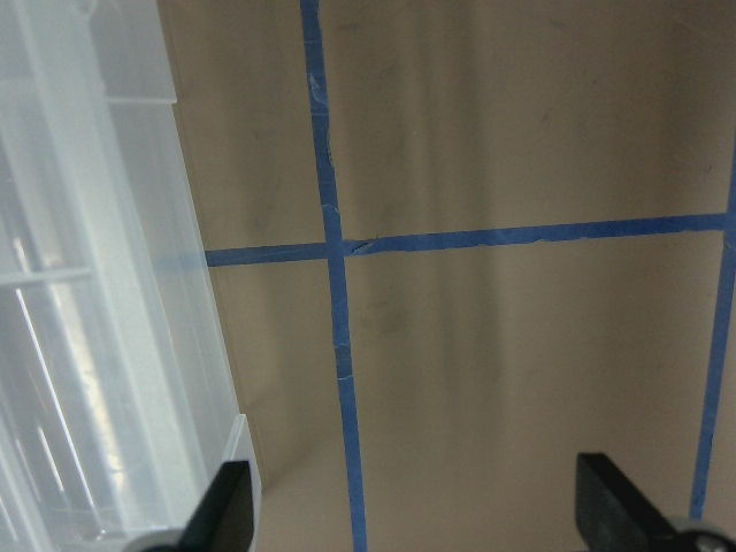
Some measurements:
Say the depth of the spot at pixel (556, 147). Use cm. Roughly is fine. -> It's about 30 centimetres away.
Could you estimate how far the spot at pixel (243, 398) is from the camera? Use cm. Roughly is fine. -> The depth is 34 centimetres.
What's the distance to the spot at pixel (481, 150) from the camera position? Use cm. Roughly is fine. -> I'd estimate 30 centimetres.
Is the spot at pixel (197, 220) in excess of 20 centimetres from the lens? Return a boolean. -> true
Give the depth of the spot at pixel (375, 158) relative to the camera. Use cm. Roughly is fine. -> About 30 centimetres from the camera.
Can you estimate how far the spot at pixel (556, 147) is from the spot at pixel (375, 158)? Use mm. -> They're about 102 millimetres apart.
